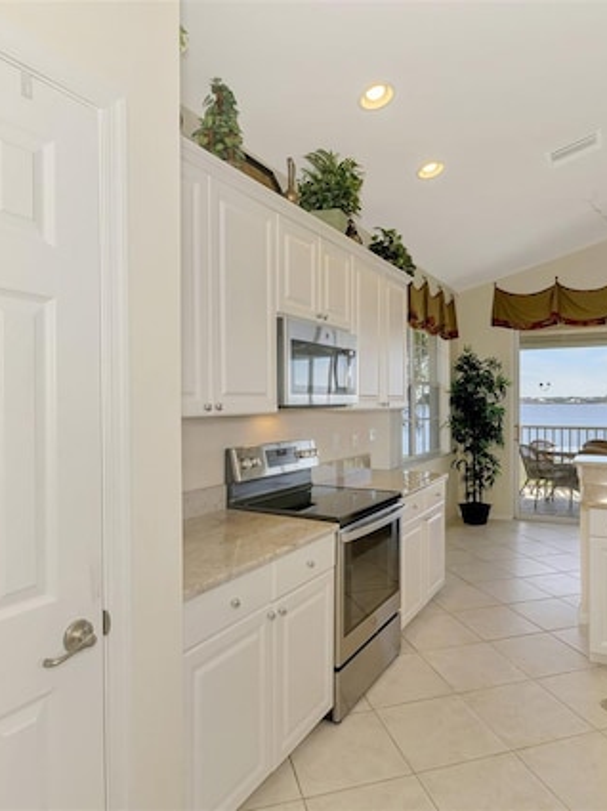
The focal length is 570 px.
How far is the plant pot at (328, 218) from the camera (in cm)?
308.2
